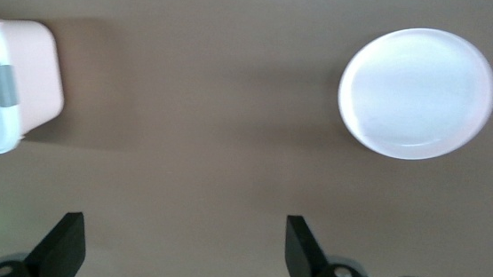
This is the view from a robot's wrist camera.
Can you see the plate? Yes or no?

Yes.

